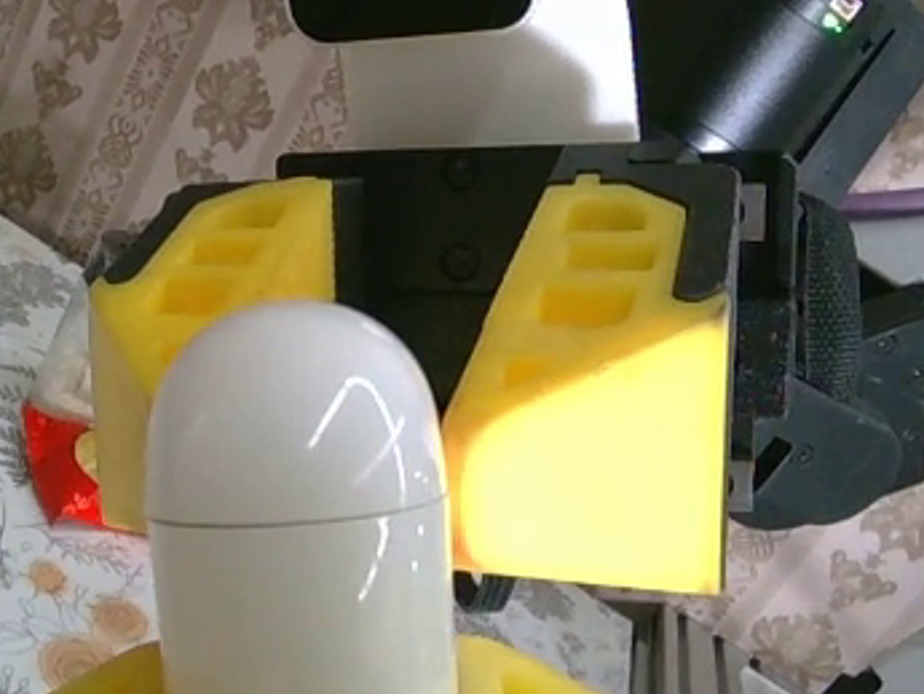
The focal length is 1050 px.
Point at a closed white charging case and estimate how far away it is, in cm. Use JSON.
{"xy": [295, 572], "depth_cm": 6.5}
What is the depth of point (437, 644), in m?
0.070
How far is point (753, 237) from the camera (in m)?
0.167
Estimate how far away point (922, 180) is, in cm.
66.7
